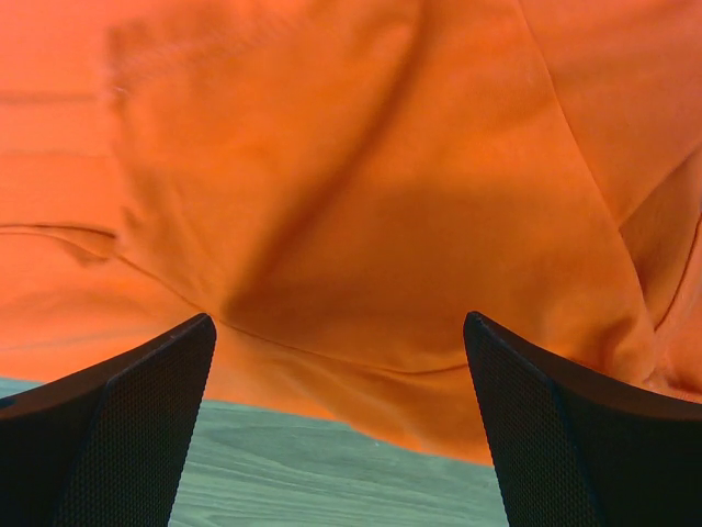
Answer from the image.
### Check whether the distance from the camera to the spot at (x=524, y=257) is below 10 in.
yes

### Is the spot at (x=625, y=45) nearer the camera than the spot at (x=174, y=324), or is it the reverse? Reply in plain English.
Should be the spot at (x=625, y=45).

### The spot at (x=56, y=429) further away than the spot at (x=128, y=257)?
no

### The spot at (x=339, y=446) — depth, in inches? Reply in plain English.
8.4 in from the camera.

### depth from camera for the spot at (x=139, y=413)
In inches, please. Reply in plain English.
About 3.8 in.

